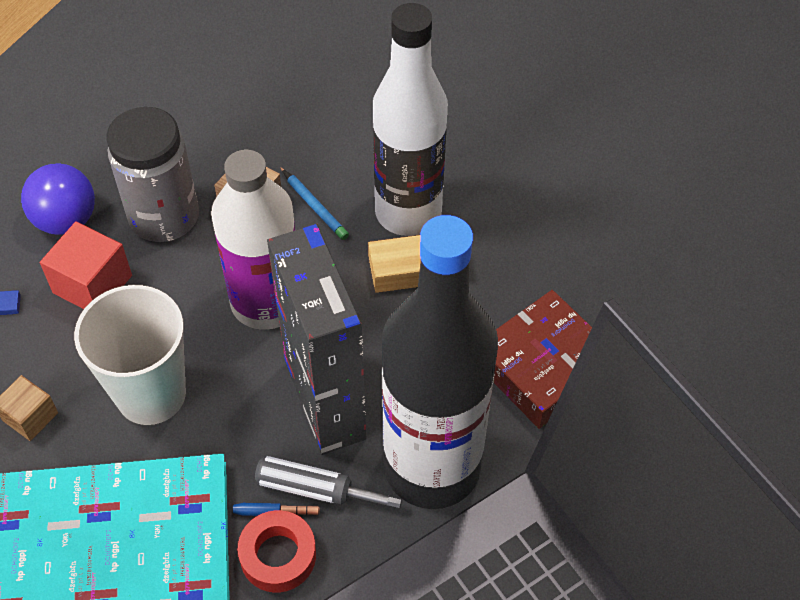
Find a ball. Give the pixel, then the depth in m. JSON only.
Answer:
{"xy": [57, 198], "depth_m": 1.017}

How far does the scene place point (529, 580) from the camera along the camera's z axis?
880 millimetres

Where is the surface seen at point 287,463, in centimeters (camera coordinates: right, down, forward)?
(-8.6, 12.4, 91.9)

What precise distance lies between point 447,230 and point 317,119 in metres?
0.475

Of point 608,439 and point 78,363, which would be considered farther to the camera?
point 78,363

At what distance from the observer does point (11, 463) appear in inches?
37.13

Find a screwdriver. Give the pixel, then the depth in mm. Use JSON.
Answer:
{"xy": [314, 482], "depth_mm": 910}

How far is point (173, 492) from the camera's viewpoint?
0.913 m

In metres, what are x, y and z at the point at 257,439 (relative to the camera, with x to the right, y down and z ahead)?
(-0.113, 0.110, 0.955)

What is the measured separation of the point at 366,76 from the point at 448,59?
0.083m

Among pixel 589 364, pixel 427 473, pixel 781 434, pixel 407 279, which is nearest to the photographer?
pixel 589 364

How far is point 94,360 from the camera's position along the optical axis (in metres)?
0.920

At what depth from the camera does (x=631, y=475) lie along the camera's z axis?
32.01 inches

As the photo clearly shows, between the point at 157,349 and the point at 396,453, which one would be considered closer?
the point at 396,453

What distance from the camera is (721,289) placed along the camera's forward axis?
1.035 m

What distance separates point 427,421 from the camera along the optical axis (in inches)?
31.66

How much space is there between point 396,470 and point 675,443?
22.4 centimetres

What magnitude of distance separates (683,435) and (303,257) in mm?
282

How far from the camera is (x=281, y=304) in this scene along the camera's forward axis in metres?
0.887
